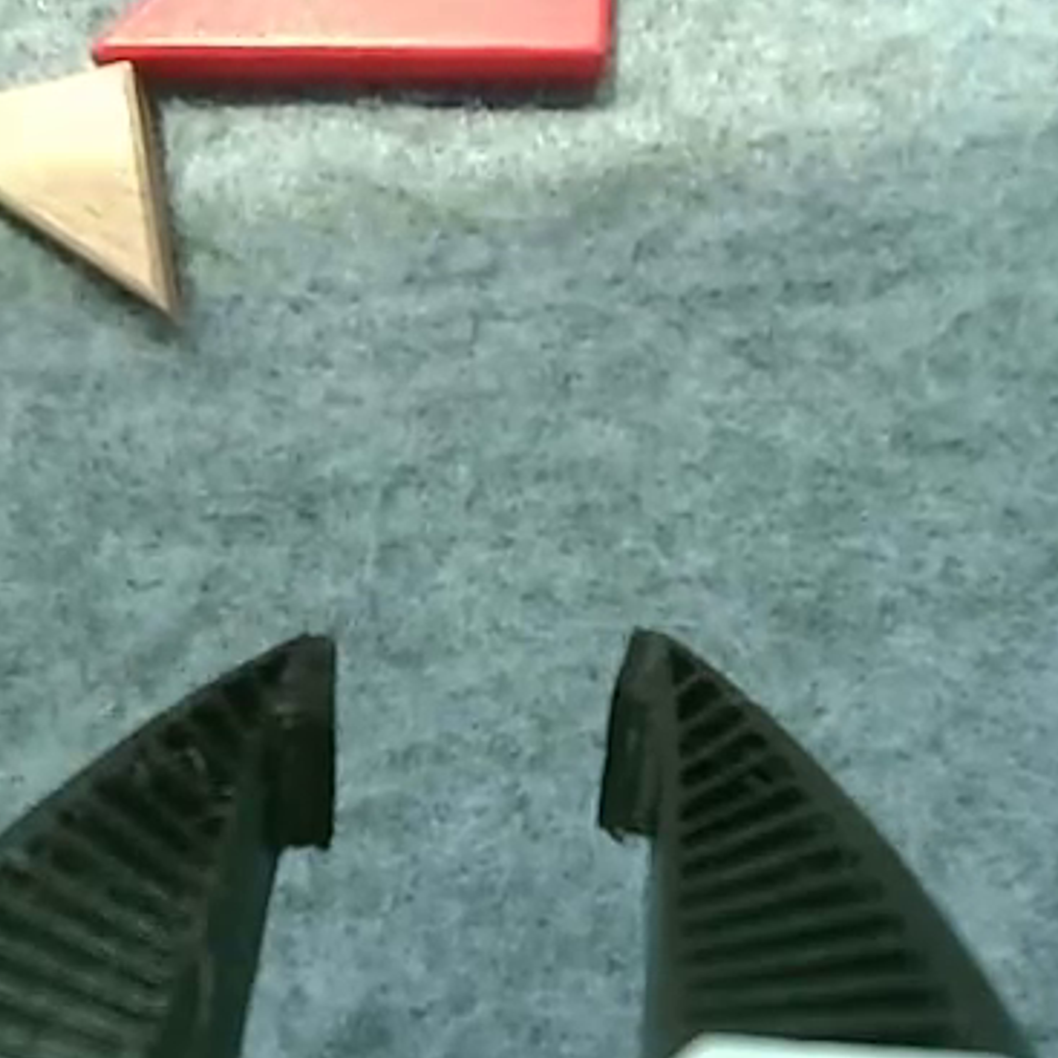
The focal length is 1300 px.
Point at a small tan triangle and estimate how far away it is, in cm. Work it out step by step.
Location: (61, 154)
Endpoints: (30, 222), (129, 69)
Size in pixels = √((129 − 30)² + (222 − 69)²) = 182 px
Actual size ≈ 2.4 cm
Distance = focal length × actual size ÷ size in pixels = 1300 × 2.4 ÷ 182 = 17.1 cm
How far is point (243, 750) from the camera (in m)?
0.109
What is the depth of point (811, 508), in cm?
16.6
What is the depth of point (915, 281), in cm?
16.9
